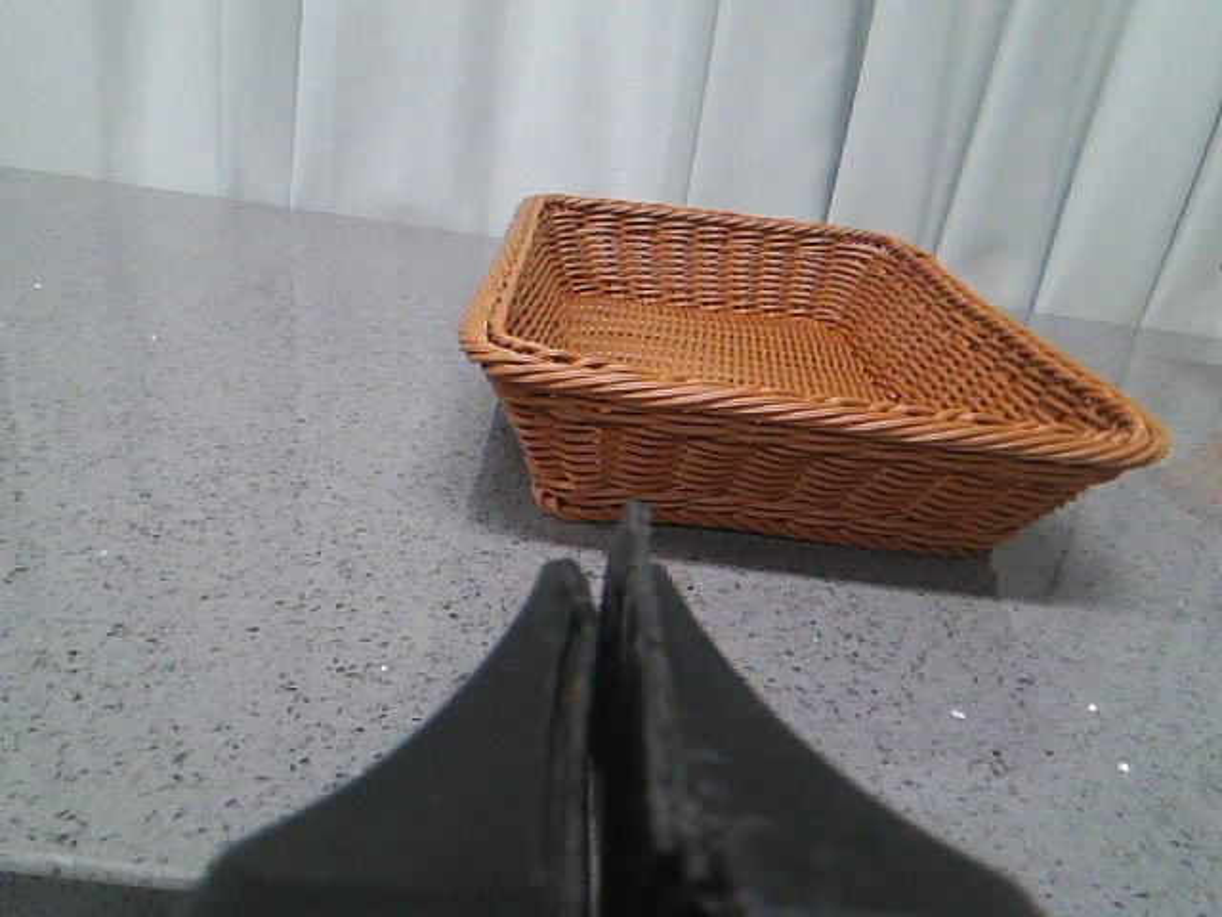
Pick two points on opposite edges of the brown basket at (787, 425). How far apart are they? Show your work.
Actual size ≈ 23.6 cm
Opposite edges: (465, 347), (1142, 411)
Size in the image = sqrt((1142 - 465)^2 + (411 - 347)^2) = 680 px
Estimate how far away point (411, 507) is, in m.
0.333
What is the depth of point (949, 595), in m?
0.327
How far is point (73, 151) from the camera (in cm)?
74.6
